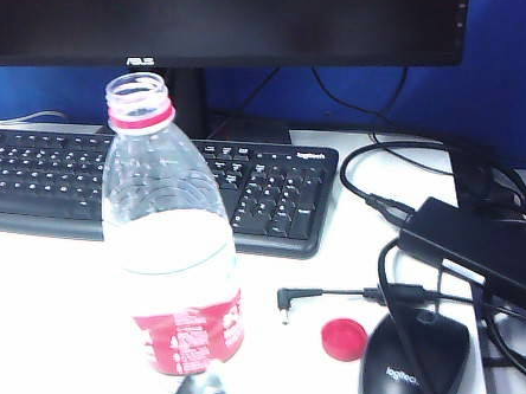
(1) check: width of the plastic bottle at (166, 227) < 10 cm?
Solution: Yes
